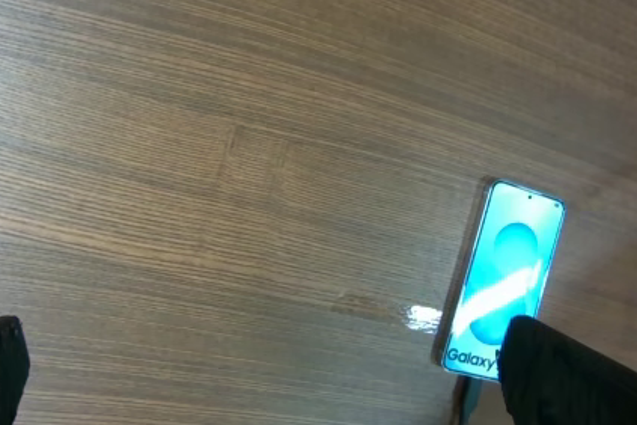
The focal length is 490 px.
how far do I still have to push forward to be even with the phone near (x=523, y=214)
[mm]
Roughly 244 millimeters.
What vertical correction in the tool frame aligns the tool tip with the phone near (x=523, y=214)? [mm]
You'd move 119 millimeters down.
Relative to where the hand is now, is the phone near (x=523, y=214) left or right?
My answer: right.
